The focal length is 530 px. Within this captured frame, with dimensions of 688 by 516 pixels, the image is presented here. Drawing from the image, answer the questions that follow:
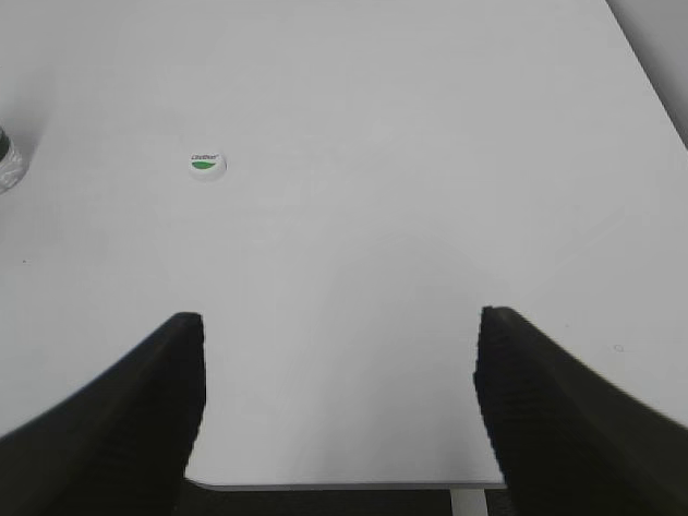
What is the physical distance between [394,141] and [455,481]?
29.8 centimetres

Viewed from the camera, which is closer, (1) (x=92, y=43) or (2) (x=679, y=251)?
(2) (x=679, y=251)

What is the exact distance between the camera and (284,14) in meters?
0.618

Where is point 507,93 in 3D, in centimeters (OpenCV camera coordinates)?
(16.6, -16.7, 53.8)

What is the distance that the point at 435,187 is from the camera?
470 millimetres

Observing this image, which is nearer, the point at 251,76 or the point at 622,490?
the point at 622,490

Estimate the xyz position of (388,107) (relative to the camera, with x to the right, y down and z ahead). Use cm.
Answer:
(4.5, -15.0, 52.8)

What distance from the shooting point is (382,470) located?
341 millimetres

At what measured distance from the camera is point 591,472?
72mm

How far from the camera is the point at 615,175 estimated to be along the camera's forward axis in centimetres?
47.7

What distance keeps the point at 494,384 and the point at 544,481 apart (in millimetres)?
23

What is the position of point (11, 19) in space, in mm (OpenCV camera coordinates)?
(-384, -276, 614)

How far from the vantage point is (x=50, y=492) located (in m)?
0.062

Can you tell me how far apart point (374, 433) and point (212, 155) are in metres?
0.284

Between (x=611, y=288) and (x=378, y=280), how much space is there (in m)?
0.177

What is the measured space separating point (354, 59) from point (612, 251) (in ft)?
1.062

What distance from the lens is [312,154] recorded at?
493 mm

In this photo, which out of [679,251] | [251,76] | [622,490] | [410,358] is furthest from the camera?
[251,76]

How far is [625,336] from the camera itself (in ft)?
1.280

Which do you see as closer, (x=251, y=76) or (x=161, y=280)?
(x=161, y=280)

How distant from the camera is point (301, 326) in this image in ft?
1.298

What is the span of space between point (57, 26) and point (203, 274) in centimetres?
39.6

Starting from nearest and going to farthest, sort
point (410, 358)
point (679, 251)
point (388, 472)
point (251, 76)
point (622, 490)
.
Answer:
1. point (622, 490)
2. point (388, 472)
3. point (410, 358)
4. point (679, 251)
5. point (251, 76)
